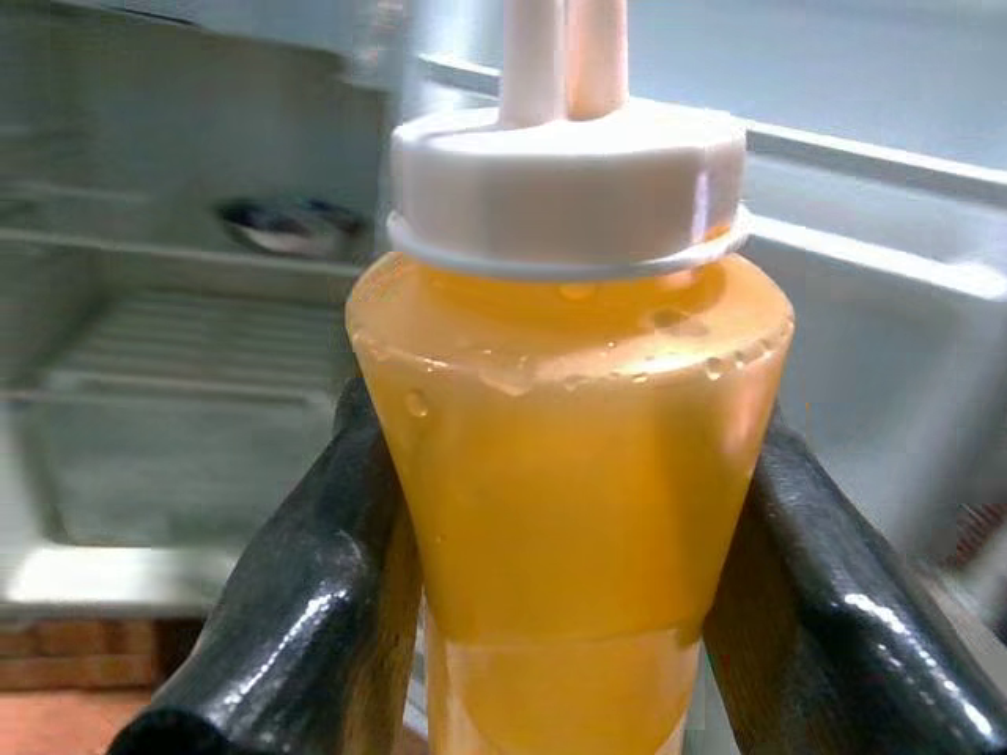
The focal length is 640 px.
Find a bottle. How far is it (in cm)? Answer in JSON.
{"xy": [631, 394], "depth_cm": 5.5}
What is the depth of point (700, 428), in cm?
5.8
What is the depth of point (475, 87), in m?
0.39
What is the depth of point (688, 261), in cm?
5.9
